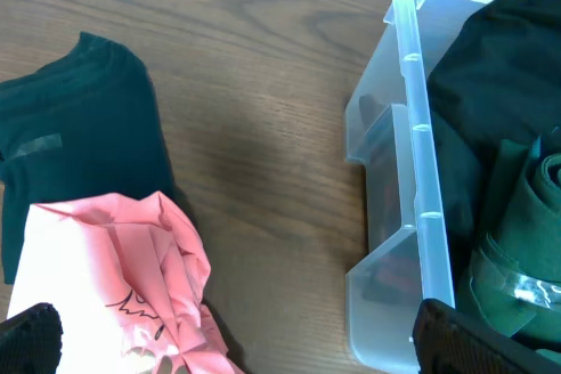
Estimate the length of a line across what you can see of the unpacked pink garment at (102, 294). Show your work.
Real size: about 11.5 cm
Edge pixels: (11, 296), (202, 293)
Size in pixels = sqrt((202 - 11)^2 + (296 - 293)^2) = 191 px
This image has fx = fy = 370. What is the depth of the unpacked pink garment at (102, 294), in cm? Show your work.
Distance = focal length * real size / size in pixels = 370 * 11.5 / 191 = 22.3 cm
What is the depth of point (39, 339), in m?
0.087
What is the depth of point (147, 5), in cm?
38.5
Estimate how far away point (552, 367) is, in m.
0.059
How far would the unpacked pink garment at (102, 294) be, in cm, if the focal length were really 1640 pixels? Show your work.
Distance = focal length * real size / size in pixels = 1640 * 11.5 / 191 = 98.7 cm
